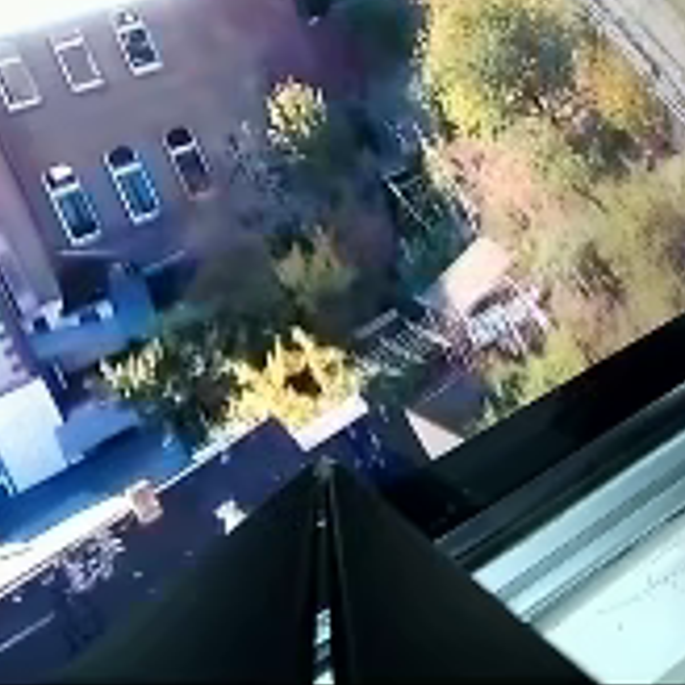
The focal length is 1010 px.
Is the distance from the camera to the surface at column 219, row 223 smaller than the distance from the camera to the surface at column 616, row 432? True or false?
true
So which is further, the surface at column 595, row 18 or the surface at column 361, row 219?
the surface at column 595, row 18
Give me the depth of the surface at column 344, row 378. Roughly is fine.
~18 inches
Range to the surface at column 524, row 444? Roughly is fine.
~20 inches
i need the depth for the surface at column 515, row 206
Roughly is fine.
~20 inches
